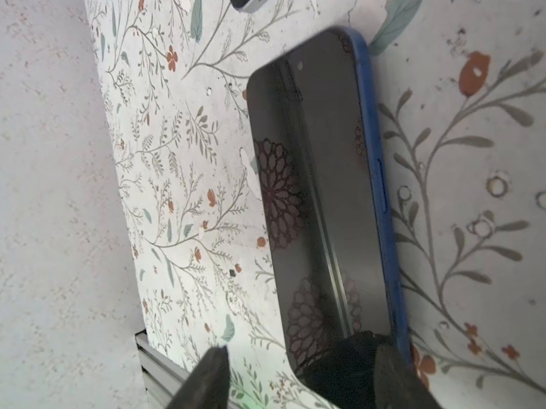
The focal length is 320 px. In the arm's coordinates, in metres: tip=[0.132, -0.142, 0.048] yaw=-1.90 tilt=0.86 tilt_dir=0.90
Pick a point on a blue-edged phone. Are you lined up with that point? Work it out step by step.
Blue-edged phone: at (311, 97)
Going straight down, the gripper lands at: (381, 310)
Gap right in the picture ≈ -0.038 m
Gap up in the picture ≈ 0.073 m
Picture right, in the arm's axes = (cos(yaw), sin(yaw)) = (cos(-1.90), sin(-1.90)) = (-0.323, -0.946)
Picture up, in the arm's axes = (-sin(yaw), cos(yaw)) = (0.946, -0.323)
Move = gap right * picture right + gap up * picture up = -0.038 * (-0.323, -0.946) + 0.073 * (0.946, -0.323) = (0.081, 0.012) m
New position = tip + move = (0.132, -0.142) + (0.081, 0.012) = (0.213, -0.130) m
Length of the move = sqrt(0.081^2 + 0.012^2) = 0.082 m
Lined up (within 0.02 m)? 0.082 >= 0.02, so no
